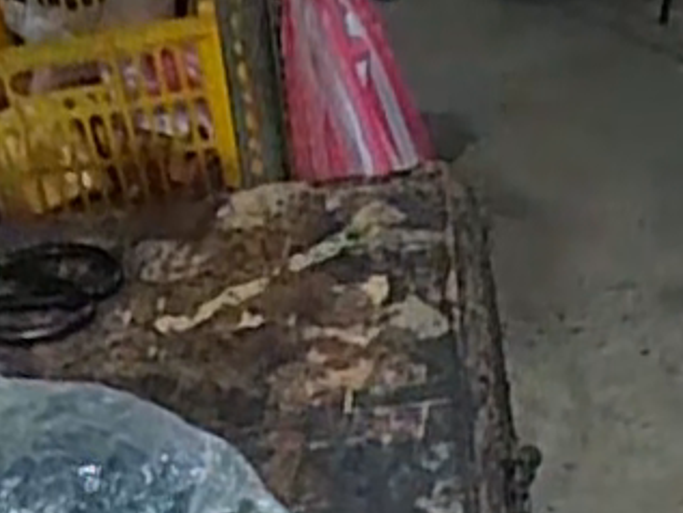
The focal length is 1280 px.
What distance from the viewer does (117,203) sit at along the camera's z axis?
1.165 m

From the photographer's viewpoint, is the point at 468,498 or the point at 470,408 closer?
the point at 468,498

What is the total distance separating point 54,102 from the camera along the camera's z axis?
109.1 centimetres

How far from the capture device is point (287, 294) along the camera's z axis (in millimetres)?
831

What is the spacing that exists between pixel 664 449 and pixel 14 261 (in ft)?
3.610

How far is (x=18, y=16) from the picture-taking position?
123.5 cm

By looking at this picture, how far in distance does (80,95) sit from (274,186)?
22.6cm

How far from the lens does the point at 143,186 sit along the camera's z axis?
1158mm

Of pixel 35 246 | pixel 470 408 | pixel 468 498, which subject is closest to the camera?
pixel 468 498

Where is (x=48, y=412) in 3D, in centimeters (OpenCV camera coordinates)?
(-15.3, 8.2, 67.1)

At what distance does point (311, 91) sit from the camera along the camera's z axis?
3.560 feet

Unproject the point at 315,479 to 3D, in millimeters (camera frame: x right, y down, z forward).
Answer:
(-14, 118, 672)

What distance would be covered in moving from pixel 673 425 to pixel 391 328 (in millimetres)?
1132

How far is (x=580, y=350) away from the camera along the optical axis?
6.451 ft

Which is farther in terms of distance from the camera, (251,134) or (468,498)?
(251,134)

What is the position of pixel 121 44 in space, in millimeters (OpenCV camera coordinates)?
(-177, -171, 1059)

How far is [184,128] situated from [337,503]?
55.4 centimetres

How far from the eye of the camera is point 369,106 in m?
1.142

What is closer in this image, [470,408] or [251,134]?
[470,408]

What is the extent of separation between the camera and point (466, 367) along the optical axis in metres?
0.743

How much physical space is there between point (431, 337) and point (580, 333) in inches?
49.93

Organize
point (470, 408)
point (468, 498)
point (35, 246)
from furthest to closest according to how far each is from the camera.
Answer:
point (35, 246) → point (470, 408) → point (468, 498)

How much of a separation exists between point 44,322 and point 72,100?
0.296 metres
